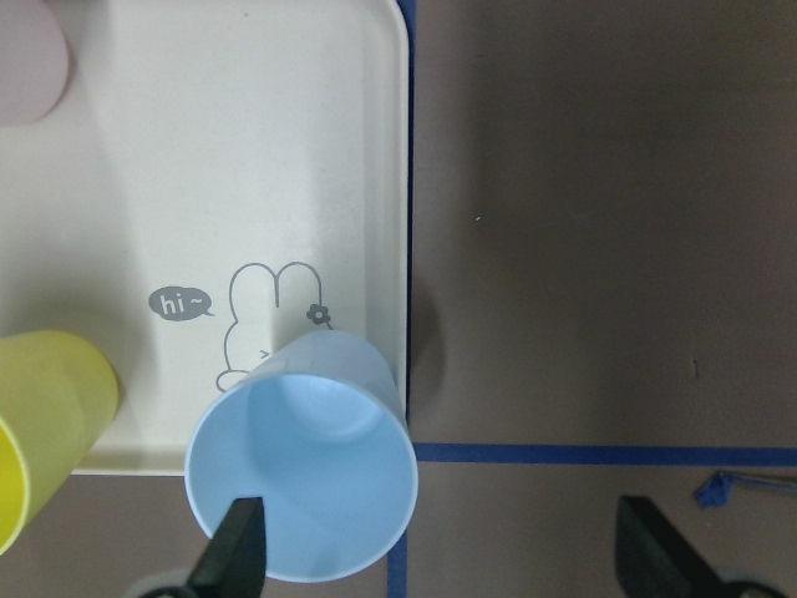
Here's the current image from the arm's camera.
1. you're the gripper. is the cup @ <308, 435> less than 0.09 metres from your fingertips? Return a boolean.
false
